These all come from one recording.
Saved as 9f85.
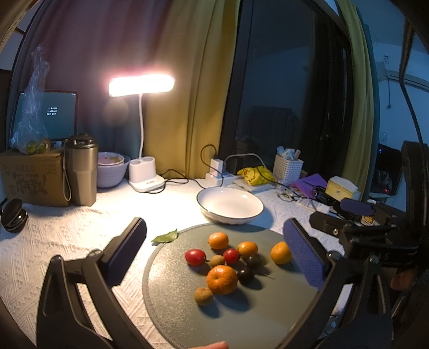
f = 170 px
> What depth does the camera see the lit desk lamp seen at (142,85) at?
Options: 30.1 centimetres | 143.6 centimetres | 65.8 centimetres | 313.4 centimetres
30.1 centimetres
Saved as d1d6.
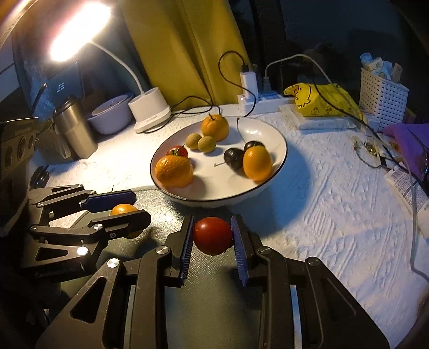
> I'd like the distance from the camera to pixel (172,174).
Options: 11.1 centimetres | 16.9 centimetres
16.9 centimetres
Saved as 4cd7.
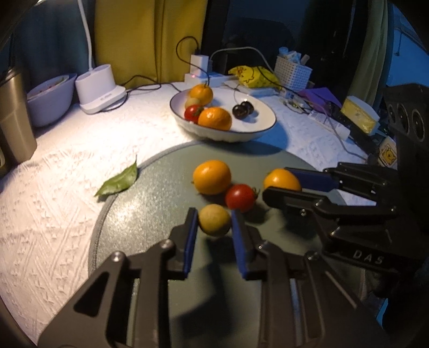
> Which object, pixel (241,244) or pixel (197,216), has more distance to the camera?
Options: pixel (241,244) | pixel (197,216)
pixel (197,216)
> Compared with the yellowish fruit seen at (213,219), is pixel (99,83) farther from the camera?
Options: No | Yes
Yes
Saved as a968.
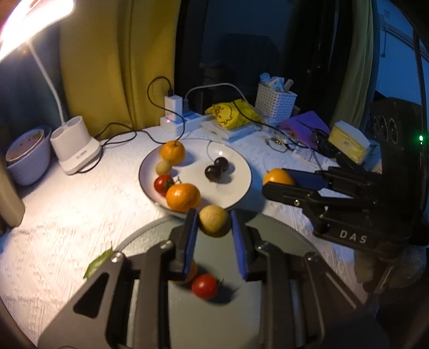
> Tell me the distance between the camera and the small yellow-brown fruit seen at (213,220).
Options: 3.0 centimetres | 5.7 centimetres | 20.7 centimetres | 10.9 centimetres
10.9 centimetres
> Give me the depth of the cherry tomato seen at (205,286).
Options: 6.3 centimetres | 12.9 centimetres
12.9 centimetres
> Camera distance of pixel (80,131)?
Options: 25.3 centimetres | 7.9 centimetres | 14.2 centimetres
25.3 centimetres
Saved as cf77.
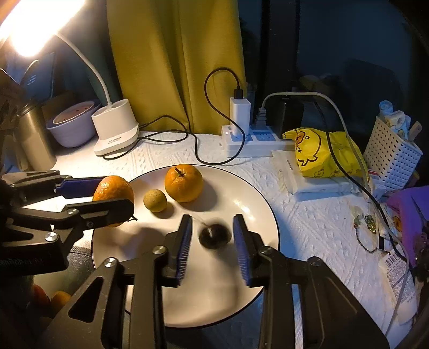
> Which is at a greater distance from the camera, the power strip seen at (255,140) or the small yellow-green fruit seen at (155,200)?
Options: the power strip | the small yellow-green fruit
the power strip
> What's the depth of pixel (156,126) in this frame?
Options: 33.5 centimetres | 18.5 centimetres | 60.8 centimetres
33.5 centimetres
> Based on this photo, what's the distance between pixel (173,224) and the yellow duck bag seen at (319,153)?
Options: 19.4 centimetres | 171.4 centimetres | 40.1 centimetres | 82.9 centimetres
19.4 centimetres
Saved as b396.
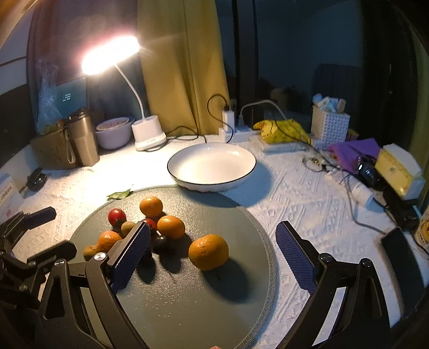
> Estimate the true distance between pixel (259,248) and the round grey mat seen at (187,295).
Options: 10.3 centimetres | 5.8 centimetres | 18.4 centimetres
10.3 centimetres
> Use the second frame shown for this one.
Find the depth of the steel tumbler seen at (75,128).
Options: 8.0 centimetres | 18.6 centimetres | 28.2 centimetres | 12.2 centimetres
28.2 centimetres
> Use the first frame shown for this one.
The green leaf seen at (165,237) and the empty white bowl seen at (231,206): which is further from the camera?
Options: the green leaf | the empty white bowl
the empty white bowl
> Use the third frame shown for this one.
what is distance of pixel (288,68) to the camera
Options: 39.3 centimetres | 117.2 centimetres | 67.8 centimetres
39.3 centimetres
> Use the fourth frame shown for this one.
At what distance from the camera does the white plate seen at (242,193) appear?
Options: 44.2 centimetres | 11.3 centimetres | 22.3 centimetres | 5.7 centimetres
22.3 centimetres
